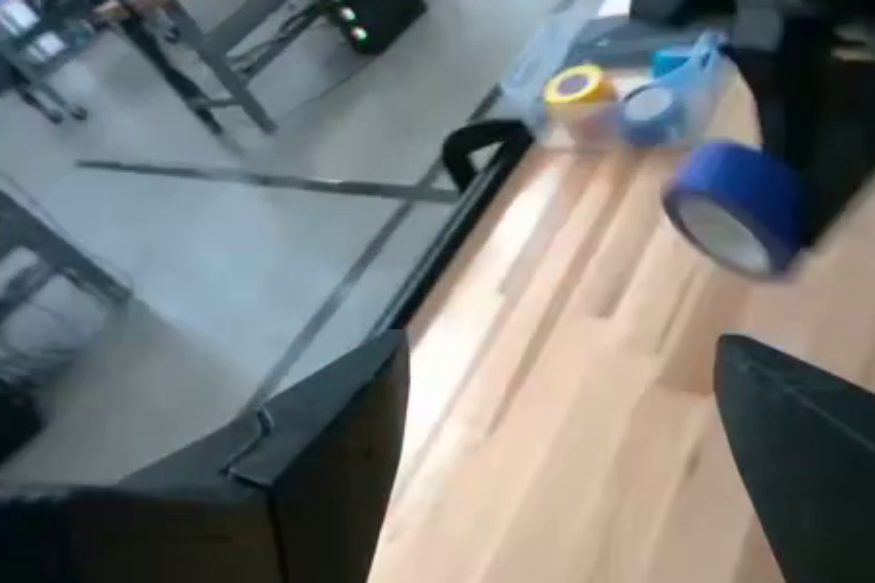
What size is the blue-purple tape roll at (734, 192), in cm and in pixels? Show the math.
True size: about 5.2 cm
Edges: (676, 175), (801, 237)
Apparent size = sqrt((801 - 676)^2 + (237 - 175)^2) = 140 px
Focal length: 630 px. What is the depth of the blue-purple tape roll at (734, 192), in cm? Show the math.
Distance from the camera = focal length * true size / apparent size = 630 * 5.2 / 140 = 23.4 cm
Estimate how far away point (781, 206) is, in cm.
23.3
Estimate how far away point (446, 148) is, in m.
0.678
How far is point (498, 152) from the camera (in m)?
0.660
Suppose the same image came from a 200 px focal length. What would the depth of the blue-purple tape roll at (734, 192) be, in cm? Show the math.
Distance from the camera = focal length * true size / apparent size = 200 * 5.2 / 140 = 7.4 cm
